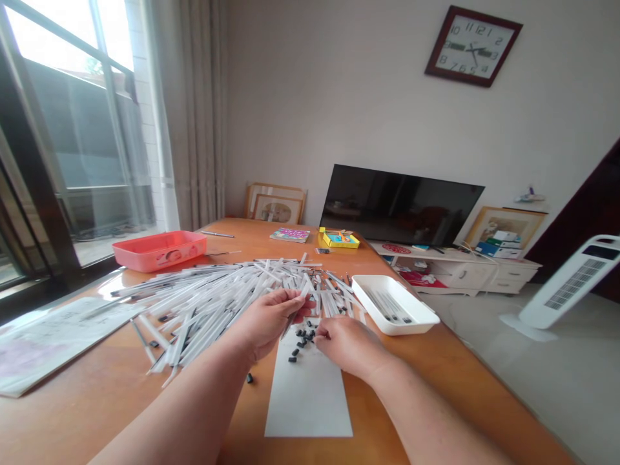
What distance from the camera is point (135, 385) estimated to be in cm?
26.8

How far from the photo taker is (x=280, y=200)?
184.7cm

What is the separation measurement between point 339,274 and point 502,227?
2626mm

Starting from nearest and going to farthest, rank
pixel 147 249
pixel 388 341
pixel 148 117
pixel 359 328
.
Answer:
pixel 359 328 → pixel 388 341 → pixel 147 249 → pixel 148 117

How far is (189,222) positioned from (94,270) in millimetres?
485

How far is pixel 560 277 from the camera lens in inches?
58.74

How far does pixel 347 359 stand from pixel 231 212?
176.5cm

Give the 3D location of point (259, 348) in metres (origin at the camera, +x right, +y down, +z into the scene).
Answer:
(-0.063, 0.191, 0.250)

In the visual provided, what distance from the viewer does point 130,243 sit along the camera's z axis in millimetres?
608

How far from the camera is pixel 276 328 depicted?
266 millimetres

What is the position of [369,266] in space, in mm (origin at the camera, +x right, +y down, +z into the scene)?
(223, 170, 758)

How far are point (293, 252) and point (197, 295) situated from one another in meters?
0.400

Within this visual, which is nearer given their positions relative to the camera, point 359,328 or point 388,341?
point 359,328

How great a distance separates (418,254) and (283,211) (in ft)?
4.237

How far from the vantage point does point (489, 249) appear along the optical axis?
2.084 metres

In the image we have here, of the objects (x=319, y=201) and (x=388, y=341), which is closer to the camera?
(x=388, y=341)

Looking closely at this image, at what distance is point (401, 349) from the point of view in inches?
14.53

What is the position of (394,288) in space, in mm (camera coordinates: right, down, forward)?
(226, 199, 537)

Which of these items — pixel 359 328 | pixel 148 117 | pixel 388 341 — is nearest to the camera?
pixel 359 328

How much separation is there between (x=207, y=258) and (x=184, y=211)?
658 mm

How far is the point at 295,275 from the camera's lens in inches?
22.20

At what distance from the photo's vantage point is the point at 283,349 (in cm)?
33.9
